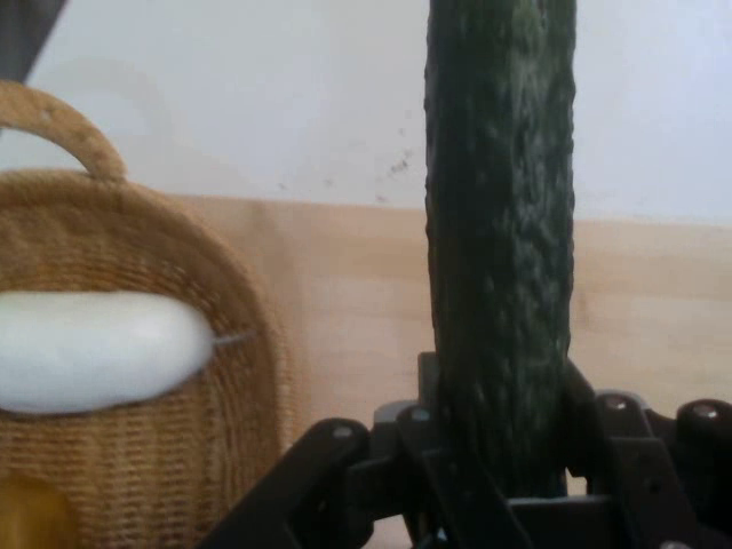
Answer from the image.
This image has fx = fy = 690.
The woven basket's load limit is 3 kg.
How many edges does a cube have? Twelve edges
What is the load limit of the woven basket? The woven basket's load limit is 3 kg.
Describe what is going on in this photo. A black gripper is holding a long dark green cucumber upright in the picture. To the left is a woven basket with a white, radish-like vegetable and part of a brownish-orange object in it. Behind them are a pale wooden surface and a plain white area.
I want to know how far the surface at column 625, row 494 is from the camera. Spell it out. Ten centimetres.
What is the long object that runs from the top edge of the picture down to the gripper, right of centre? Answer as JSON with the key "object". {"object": "cucumber"}
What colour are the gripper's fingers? The gripper's fingers are black.
